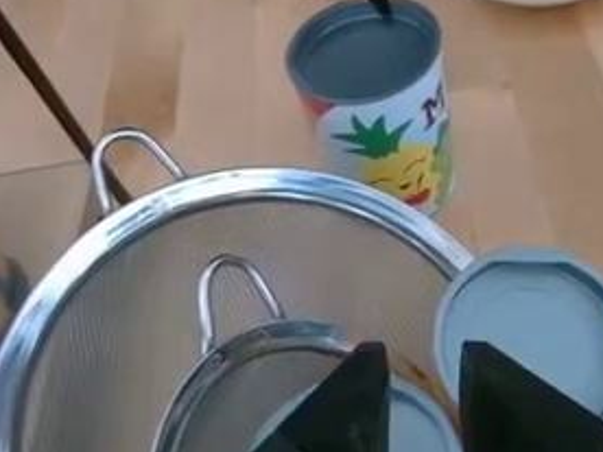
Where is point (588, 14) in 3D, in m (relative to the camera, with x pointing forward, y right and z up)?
(0.391, 0.163, 0.120)

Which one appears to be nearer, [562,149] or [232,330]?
[232,330]

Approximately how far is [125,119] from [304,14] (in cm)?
13.0

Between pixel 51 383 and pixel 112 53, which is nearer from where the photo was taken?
pixel 51 383

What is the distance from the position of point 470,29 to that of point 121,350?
27.8 cm

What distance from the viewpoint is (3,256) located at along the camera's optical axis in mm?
299

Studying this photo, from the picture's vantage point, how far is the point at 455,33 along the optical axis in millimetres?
407

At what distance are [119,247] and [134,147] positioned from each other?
18.3 centimetres

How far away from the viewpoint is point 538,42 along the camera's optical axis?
0.388 meters

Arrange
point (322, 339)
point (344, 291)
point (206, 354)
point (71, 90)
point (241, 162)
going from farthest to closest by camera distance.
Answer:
point (71, 90) → point (241, 162) → point (344, 291) → point (322, 339) → point (206, 354)

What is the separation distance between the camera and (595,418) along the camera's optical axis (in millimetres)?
76

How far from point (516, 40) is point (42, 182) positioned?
262 mm

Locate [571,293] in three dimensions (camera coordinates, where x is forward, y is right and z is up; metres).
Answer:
(0.225, 0.088, -0.022)

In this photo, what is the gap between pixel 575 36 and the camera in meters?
0.383

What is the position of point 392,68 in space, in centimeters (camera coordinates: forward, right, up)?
(28.5, 3.7, 6.3)

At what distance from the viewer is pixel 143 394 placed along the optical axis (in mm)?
239

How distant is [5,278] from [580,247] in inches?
9.52

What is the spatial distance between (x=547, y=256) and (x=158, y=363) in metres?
0.135

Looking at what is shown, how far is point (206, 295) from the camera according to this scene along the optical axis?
21.8 centimetres

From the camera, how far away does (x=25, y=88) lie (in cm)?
47.5

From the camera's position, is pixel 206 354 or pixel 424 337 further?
pixel 424 337

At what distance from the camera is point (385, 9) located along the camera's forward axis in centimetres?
28.8

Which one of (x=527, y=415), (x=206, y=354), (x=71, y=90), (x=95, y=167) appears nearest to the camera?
(x=527, y=415)
